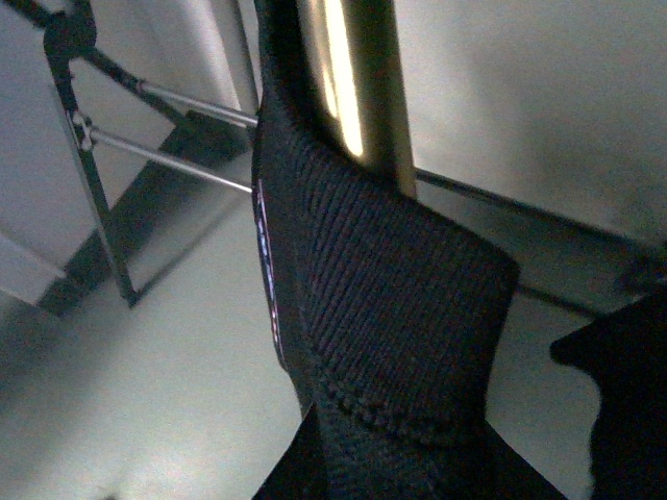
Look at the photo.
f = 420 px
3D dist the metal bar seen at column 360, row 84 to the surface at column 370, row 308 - 4.1 cm.
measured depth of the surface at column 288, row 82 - 8.0 cm.
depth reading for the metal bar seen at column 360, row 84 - 7.5 cm.
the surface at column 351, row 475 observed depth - 6.0 cm.
